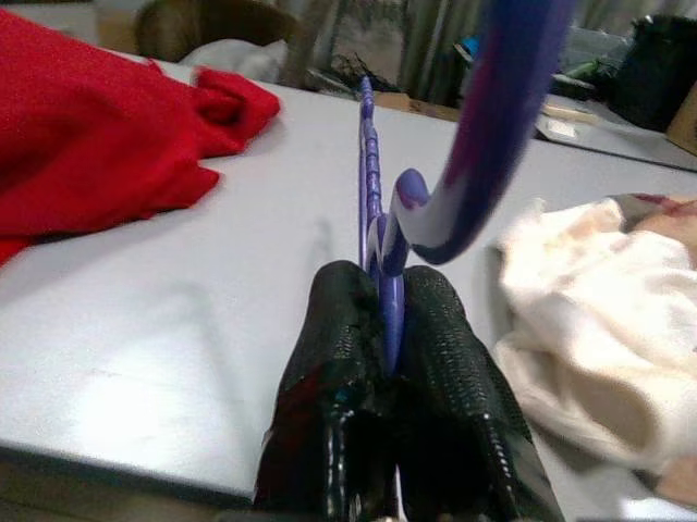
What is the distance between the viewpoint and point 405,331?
0.073m

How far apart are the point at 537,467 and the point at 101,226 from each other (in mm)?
317

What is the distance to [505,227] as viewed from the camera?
439 millimetres

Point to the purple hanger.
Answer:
[376,208]

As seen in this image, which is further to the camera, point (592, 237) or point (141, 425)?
point (592, 237)

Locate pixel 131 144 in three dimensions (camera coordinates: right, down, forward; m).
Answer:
(-0.151, -0.080, 0.316)

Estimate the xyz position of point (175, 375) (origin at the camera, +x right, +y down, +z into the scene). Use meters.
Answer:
(-0.083, 0.058, 0.219)

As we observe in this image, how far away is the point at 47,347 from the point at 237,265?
0.118 meters

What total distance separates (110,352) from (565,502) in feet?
0.737

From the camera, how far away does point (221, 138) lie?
0.452 metres

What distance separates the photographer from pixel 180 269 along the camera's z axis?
0.951 ft

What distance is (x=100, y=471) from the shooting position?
0.179 metres

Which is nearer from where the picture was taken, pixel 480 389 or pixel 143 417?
pixel 480 389

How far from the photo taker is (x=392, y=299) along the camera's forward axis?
7.8cm

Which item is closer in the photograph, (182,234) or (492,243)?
(182,234)

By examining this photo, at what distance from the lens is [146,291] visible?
0.871ft

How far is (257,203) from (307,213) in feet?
0.144

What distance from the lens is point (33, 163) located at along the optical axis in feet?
0.880
